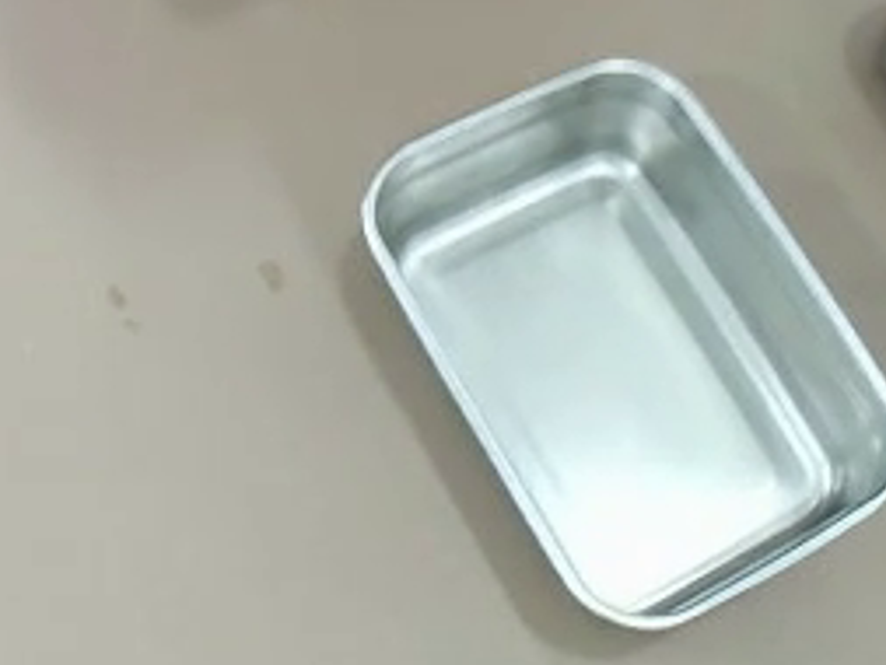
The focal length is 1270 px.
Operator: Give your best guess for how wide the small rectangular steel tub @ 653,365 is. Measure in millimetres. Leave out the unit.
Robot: 130
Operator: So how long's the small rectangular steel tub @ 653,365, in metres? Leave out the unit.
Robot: 0.190
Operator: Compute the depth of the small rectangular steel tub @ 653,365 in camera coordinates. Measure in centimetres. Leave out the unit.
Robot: 46.0
